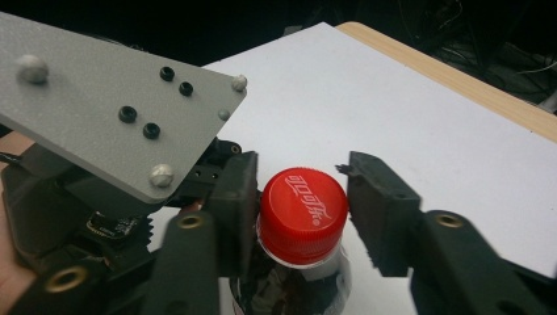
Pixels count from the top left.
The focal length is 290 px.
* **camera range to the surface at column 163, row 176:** 6.3 centimetres
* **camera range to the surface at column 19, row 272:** 8.2 centimetres
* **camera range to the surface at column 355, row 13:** 140.0 centimetres
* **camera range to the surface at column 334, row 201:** 10.3 centimetres
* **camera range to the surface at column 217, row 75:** 8.8 centimetres
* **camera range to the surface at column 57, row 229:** 8.0 centimetres
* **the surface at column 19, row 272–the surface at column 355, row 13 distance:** 157.8 centimetres
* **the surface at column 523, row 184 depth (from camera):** 31.9 centimetres
